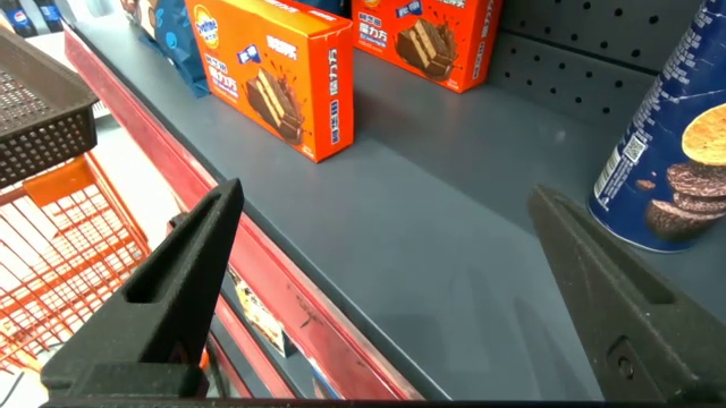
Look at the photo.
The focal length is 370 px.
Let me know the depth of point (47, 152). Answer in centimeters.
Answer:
48.0 cm
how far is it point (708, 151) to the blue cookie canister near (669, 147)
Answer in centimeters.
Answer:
1.7 cm
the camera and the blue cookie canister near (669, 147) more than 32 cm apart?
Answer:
no
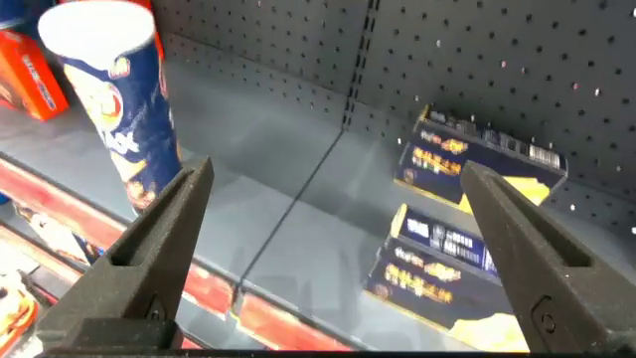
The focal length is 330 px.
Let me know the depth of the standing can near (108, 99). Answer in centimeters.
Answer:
23.5 cm
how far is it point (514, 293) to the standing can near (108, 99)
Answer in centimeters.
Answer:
26.8 cm
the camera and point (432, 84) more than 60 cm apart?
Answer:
no
